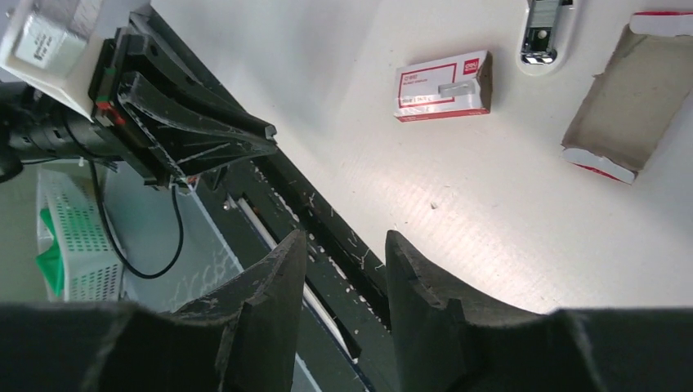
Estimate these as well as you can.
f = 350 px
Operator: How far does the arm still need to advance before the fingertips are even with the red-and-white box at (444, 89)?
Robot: ~4.8 in
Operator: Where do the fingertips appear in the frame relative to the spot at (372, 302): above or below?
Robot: above
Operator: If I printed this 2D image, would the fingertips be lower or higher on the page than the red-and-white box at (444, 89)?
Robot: lower
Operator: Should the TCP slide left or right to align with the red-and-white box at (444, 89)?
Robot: right
